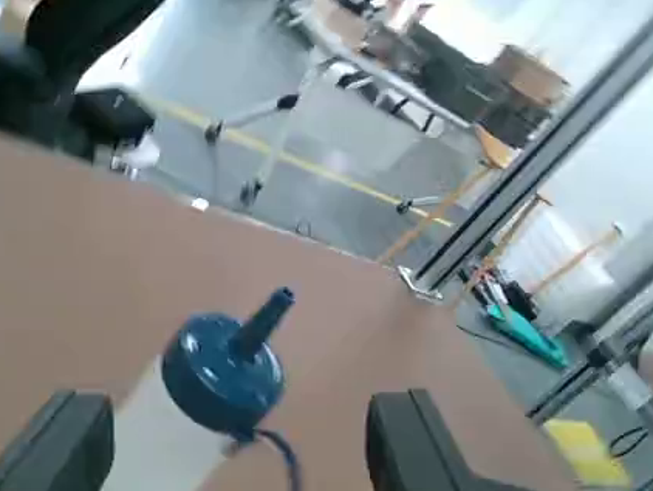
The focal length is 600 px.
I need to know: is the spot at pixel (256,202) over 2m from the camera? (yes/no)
yes

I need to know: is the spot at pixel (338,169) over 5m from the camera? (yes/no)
no

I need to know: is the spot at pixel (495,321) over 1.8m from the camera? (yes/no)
yes

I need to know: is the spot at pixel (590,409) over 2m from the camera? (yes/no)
yes

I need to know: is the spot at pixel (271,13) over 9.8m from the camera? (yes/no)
no

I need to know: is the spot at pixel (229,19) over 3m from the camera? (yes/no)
yes

